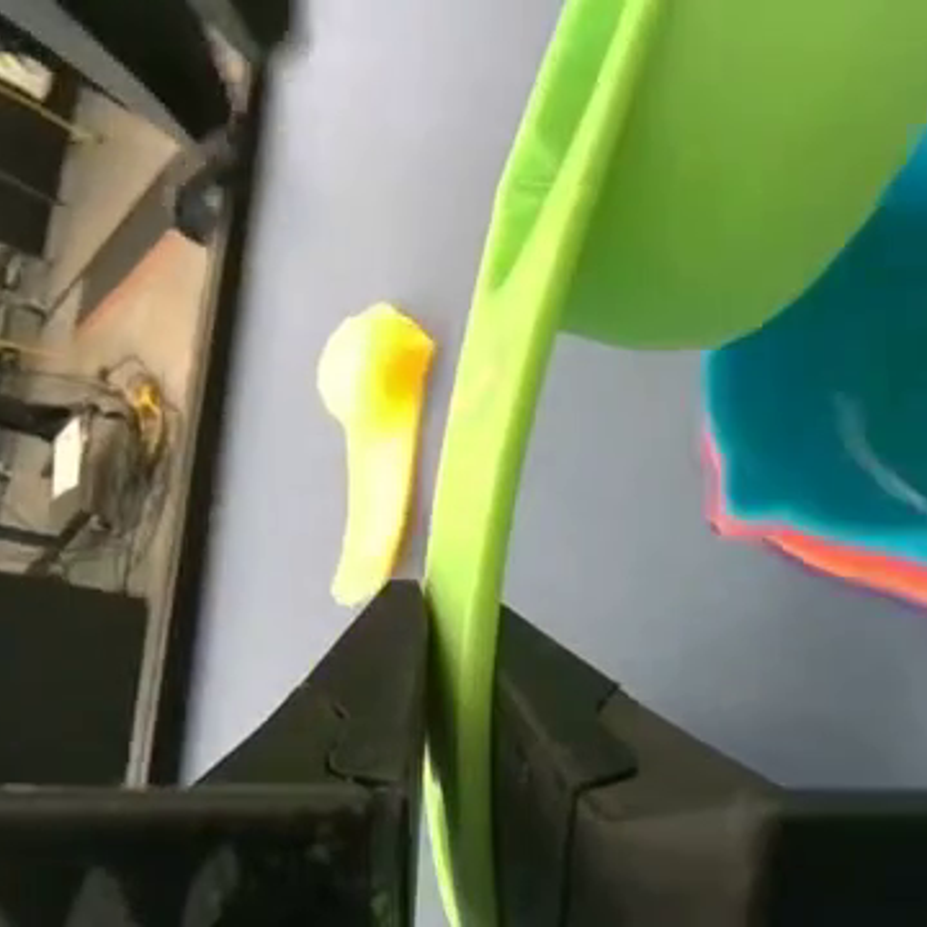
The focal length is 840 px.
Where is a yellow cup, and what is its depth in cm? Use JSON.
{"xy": [364, 441], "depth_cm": 35.0}
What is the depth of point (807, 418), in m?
0.156
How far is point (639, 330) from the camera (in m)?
0.109
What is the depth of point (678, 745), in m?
0.064
